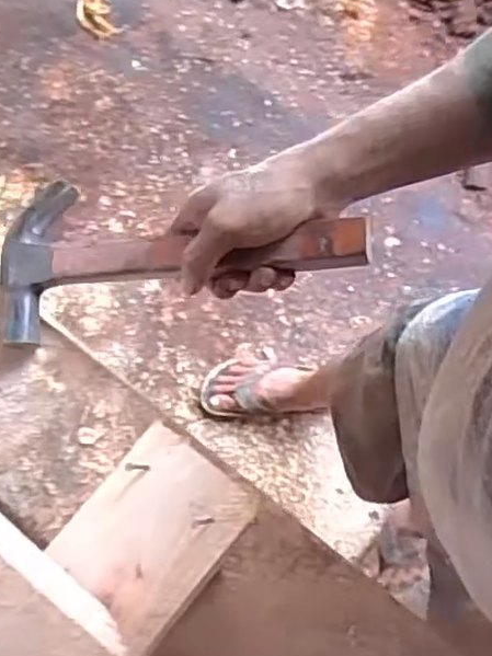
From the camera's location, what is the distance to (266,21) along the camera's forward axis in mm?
1591

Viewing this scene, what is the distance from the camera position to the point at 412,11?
1.586 m

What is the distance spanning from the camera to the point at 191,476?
1.555 ft

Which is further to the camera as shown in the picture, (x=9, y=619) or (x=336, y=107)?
(x=336, y=107)

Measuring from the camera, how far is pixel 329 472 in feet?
4.340

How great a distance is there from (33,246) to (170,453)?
18.7 cm

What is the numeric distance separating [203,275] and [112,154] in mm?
1106

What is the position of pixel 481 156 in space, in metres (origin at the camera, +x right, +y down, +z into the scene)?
(0.153, -0.112, 0.459)

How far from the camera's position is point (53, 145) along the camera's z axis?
59.57 inches

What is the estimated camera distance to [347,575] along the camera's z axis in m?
0.506

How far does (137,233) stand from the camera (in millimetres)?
1481

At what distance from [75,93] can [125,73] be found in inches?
4.65

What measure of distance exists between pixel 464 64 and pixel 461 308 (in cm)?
20.7

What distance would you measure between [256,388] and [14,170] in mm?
710

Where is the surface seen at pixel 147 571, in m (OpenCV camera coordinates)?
(-0.065, 0.161, 0.465)

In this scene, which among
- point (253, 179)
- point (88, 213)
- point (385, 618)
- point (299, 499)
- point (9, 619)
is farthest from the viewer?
point (88, 213)

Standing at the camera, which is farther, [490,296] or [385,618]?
[385,618]

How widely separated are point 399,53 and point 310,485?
3.180ft

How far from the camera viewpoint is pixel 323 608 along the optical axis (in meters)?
0.498

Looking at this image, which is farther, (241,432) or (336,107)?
(336,107)

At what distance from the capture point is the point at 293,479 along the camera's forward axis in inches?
52.03

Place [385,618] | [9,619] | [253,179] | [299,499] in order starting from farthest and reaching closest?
[299,499], [385,618], [253,179], [9,619]

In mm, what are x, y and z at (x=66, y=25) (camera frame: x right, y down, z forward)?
(-397, -668, 1550)
